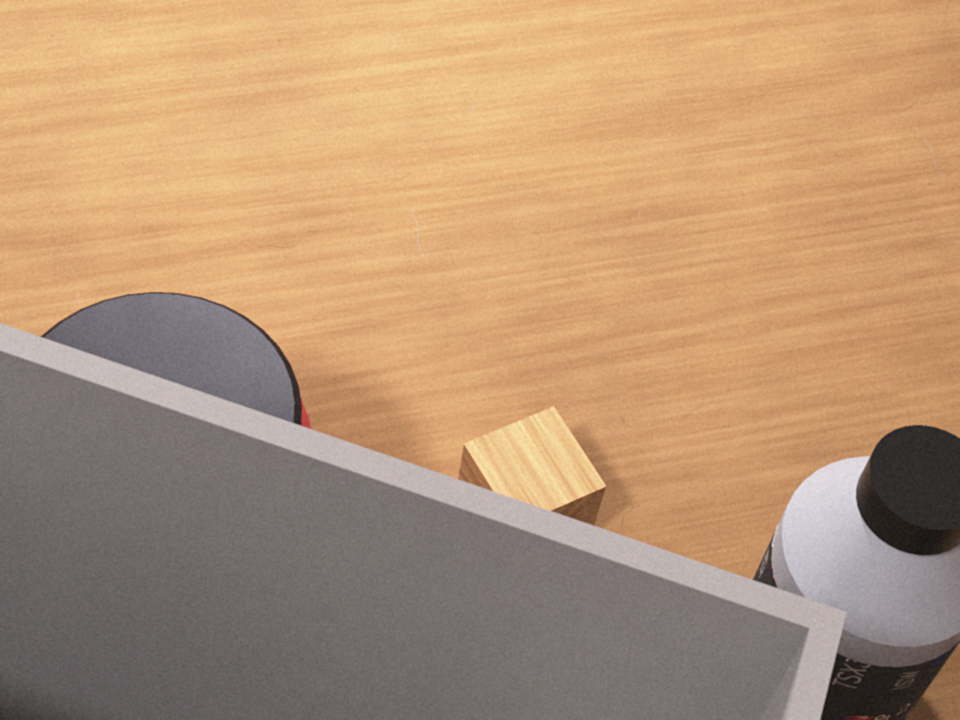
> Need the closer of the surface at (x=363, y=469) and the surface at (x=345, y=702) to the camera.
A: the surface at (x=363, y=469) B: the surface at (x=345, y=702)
A: the surface at (x=363, y=469)
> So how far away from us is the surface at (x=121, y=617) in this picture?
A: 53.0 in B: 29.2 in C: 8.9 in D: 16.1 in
D: 16.1 in
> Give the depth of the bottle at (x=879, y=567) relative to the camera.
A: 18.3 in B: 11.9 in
A: 18.3 in
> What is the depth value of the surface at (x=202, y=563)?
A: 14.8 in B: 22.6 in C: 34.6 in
A: 14.8 in
